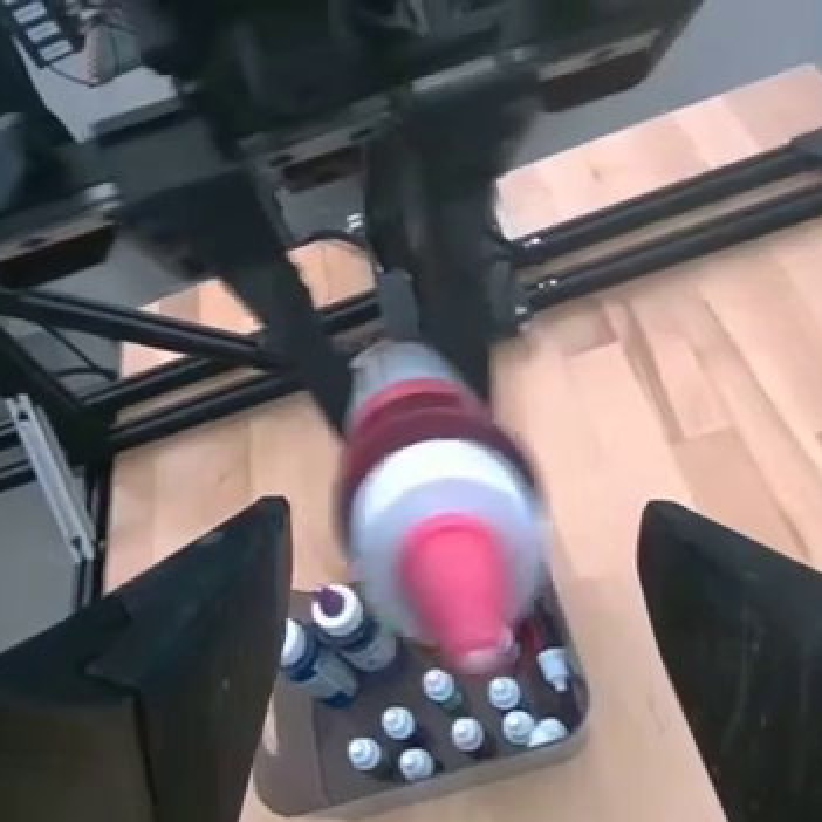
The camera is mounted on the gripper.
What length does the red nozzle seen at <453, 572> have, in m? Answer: 0.020 metres
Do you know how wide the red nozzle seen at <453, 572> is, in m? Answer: 0.013 metres
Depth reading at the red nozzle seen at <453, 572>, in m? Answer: 0.100 metres
